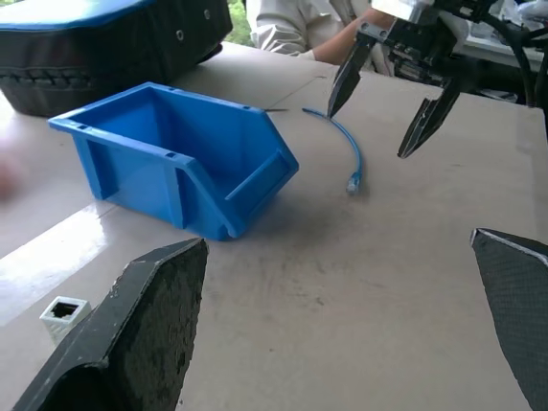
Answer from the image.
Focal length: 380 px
Turning the picture 90 degrees anticlockwise into portrait, which half would hold the coupler, the bottom or top? bottom
Does the coupler appear somewhere other than right of the photo's centre? yes
